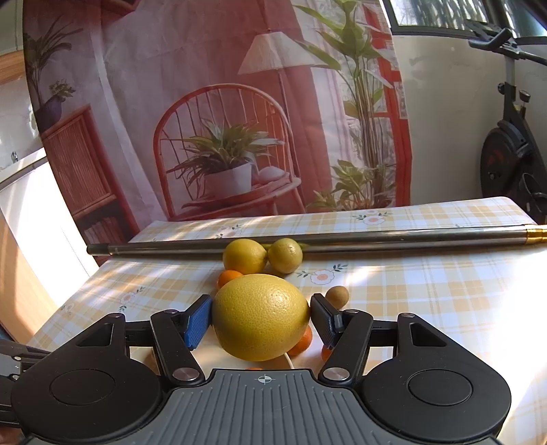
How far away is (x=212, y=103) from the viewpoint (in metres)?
0.628

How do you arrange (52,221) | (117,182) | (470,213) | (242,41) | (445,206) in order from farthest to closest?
(52,221)
(117,182)
(242,41)
(445,206)
(470,213)

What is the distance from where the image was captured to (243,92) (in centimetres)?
63.3

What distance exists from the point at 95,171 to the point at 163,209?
0.246 m

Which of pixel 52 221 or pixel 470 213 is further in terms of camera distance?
pixel 52 221

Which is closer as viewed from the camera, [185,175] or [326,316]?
[326,316]

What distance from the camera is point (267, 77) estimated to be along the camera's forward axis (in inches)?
24.69

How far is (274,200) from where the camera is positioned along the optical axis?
798 millimetres

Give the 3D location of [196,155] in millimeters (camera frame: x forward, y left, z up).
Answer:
(684, 187, 238)

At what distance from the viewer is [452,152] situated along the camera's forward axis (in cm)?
101.4

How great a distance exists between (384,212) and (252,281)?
0.380m

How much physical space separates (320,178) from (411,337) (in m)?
0.804

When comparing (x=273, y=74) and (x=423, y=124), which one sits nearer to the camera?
(x=273, y=74)

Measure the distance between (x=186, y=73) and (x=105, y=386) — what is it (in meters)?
0.736

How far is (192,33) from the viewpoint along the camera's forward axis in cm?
51.7

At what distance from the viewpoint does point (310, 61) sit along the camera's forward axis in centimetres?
62.9

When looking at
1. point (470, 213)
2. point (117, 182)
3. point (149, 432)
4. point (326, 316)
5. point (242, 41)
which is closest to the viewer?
point (149, 432)

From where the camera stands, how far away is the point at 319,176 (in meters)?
0.819

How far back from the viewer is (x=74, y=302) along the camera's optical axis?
41.7 centimetres

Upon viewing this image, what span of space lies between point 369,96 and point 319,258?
2.253 ft

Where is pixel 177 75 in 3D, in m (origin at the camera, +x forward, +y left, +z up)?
(0.566, 0.228, 0.446)

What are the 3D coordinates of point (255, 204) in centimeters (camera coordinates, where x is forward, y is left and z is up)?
(78.6, 2.0, 10.6)

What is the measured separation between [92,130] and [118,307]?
51.9cm
